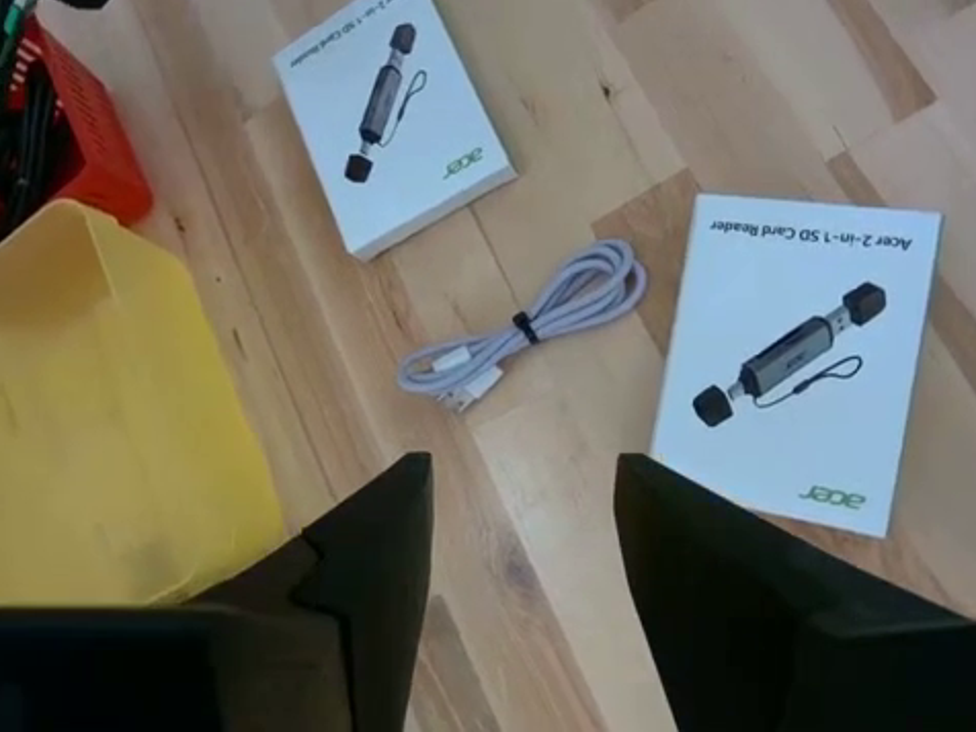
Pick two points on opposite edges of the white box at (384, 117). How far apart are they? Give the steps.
Actual size ~ 8.3 cm
Edge pixels: (310, 154), (469, 77)
Apparent size = sqrt((469 - 310)**2 + (154 - 77)**2) = 177 px
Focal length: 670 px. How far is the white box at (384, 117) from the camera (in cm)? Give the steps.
Distance = focal length * actual size / apparent size = 670 * 8.3 / 177 = 31.4 cm
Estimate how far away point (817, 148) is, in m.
0.260
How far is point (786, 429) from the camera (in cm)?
23.9
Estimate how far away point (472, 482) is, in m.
0.295
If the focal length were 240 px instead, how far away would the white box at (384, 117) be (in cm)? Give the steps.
Distance = focal length * actual size / apparent size = 240 * 8.3 / 177 = 11.3 cm
